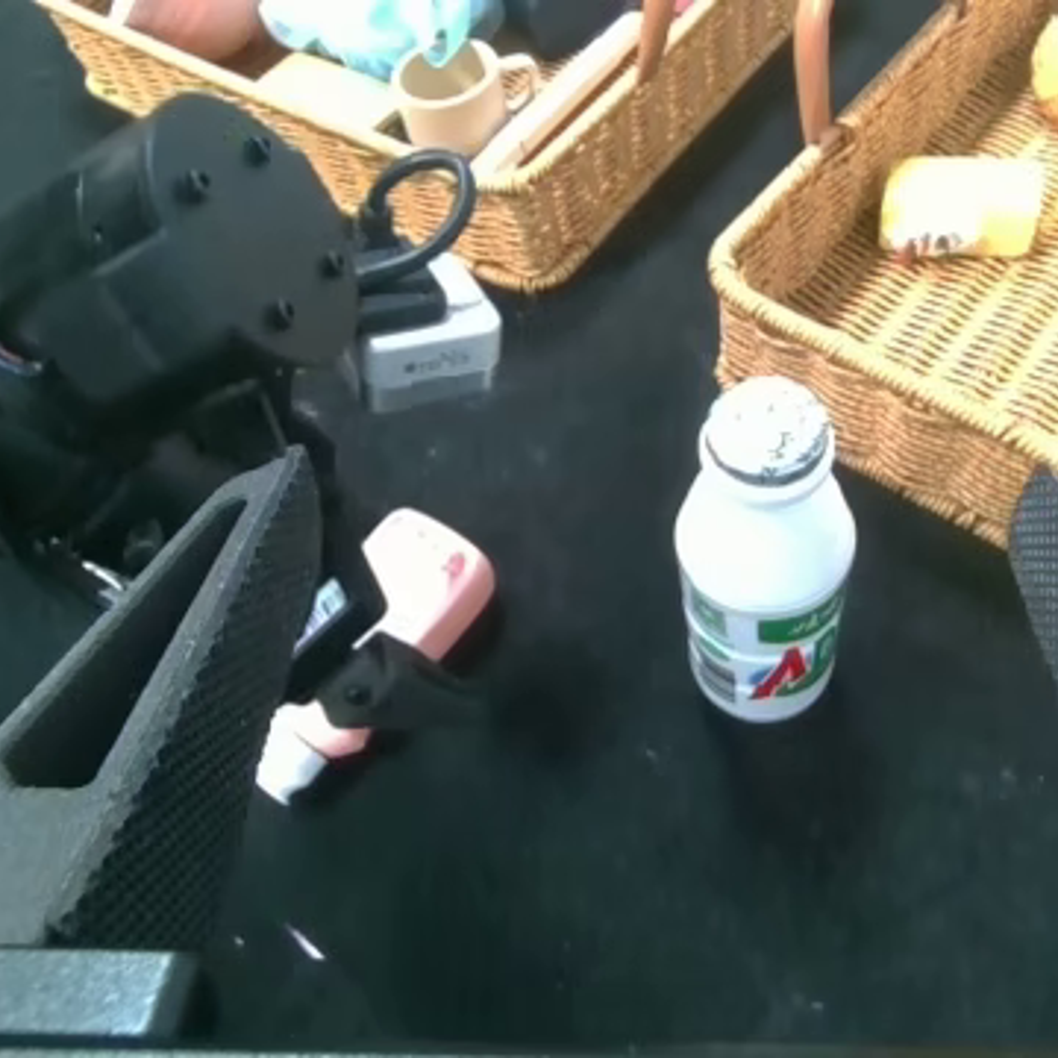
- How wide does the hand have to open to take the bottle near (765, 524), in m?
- ~0.049m
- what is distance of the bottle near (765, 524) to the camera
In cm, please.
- ~24.7cm
